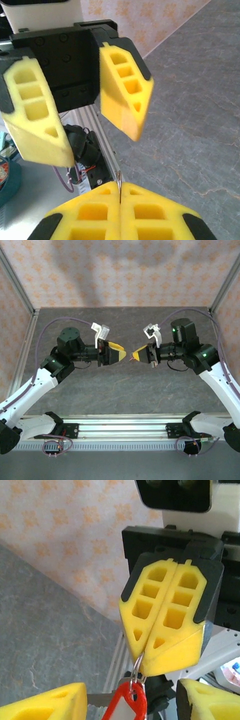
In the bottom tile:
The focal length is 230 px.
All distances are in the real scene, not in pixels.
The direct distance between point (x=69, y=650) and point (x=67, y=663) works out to 3.6 centimetres.
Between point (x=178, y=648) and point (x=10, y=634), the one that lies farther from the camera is point (x=10, y=634).
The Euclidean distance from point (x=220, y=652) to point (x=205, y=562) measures 34.8 centimetres.
